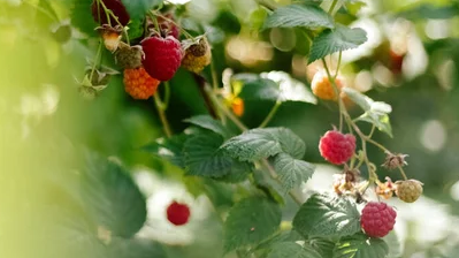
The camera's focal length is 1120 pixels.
Not the length, the width: how wide is the raspberry at 161,57? Use inches.
~0.8 in

Range to the raspberry at 161,57? Use inches.
~22.4 in

